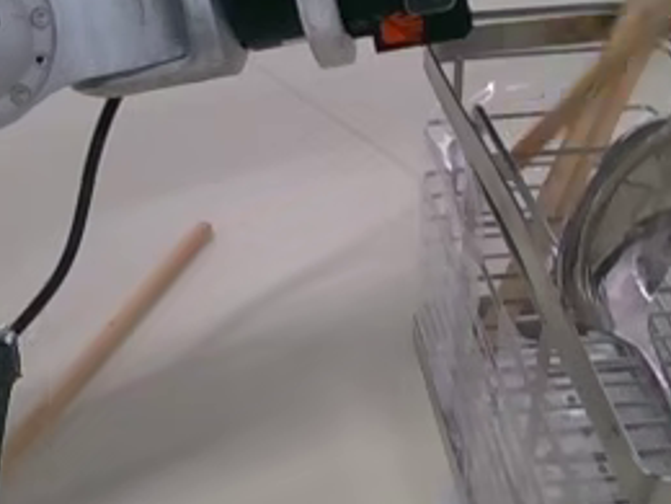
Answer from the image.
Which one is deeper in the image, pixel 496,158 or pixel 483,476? pixel 483,476
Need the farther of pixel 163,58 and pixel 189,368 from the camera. pixel 189,368
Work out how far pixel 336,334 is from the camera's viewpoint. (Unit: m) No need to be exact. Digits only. 0.43
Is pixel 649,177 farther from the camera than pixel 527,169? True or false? False
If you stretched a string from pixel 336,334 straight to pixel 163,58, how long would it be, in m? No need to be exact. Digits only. 0.17
